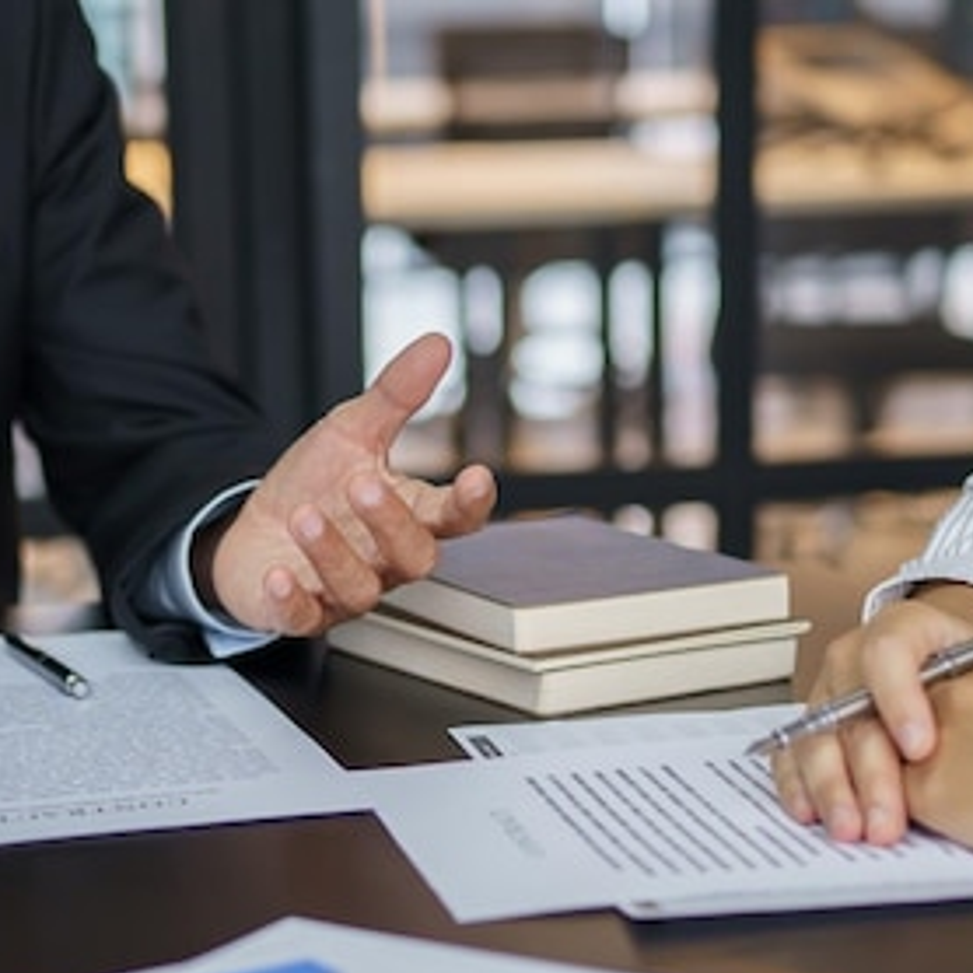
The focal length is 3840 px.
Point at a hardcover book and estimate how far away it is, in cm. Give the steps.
Pixel: (575, 663)
Edge pixels: (327, 638), (796, 666)
Apparent size = sqrt((796 - 327)**2 + (666 - 638)**2) = 470 px
Real size ~ 20.9 cm
Depth = focal length * real size / apparent size = 3840 * 20.9 / 470 = 170.8 cm
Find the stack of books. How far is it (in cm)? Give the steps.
Pixel: (582, 617)
Edge pixels: (334, 628), (806, 624)
Apparent size = sqrt((806 - 334)**2 + (628 - 624)**2) = 472 px
Real size ~ 21.1 cm
Depth = focal length * real size / apparent size = 3840 * 21.1 / 472 = 171.7 cm
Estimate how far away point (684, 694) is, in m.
1.701
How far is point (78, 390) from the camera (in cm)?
222.3
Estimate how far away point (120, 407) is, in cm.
220.1
